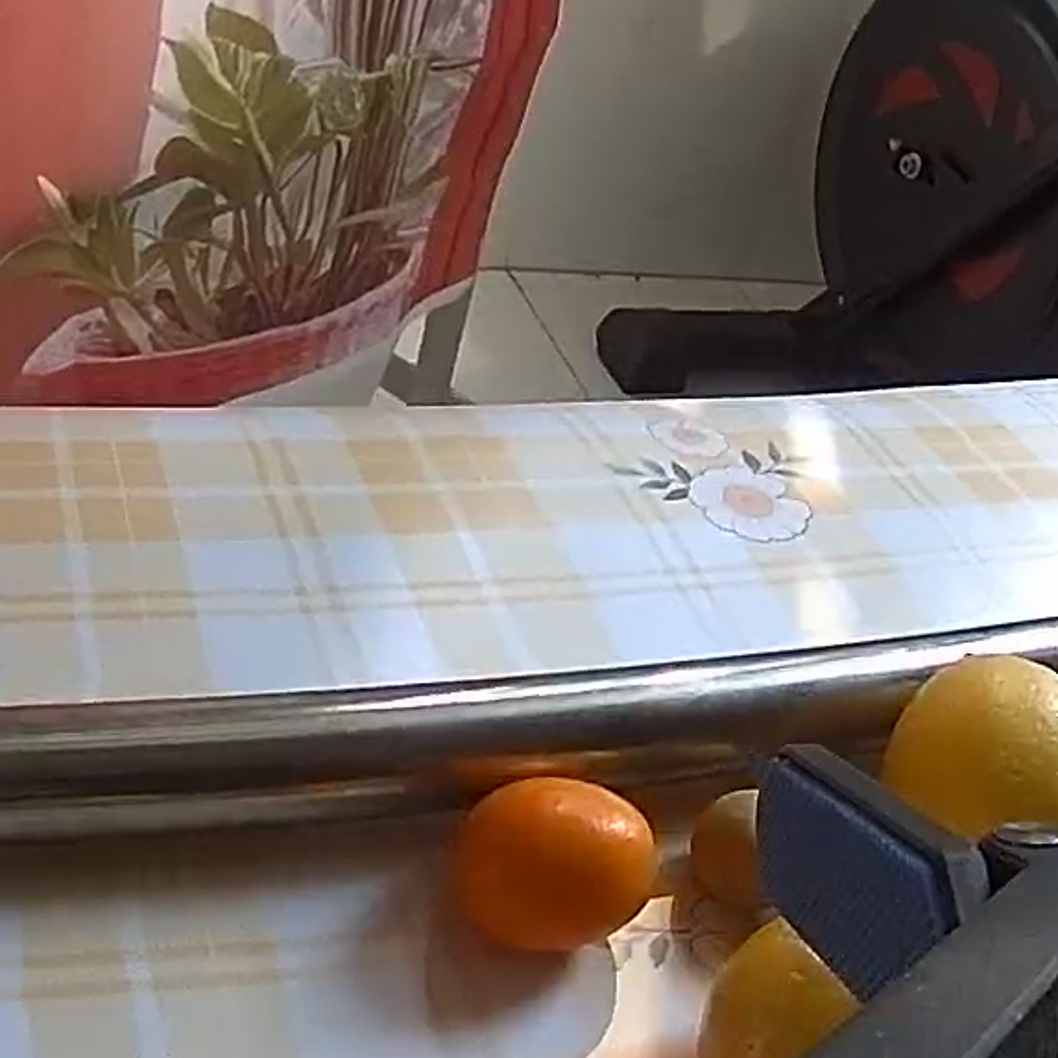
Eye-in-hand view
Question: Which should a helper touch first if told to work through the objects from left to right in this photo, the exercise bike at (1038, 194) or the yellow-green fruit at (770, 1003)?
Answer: the yellow-green fruit

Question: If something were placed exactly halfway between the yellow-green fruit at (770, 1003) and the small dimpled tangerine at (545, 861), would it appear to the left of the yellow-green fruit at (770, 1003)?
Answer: yes

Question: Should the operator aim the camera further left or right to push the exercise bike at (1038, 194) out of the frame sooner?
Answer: left

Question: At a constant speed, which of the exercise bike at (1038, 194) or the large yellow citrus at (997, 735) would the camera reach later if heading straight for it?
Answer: the exercise bike

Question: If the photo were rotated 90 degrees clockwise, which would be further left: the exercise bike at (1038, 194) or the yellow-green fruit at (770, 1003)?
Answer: the yellow-green fruit

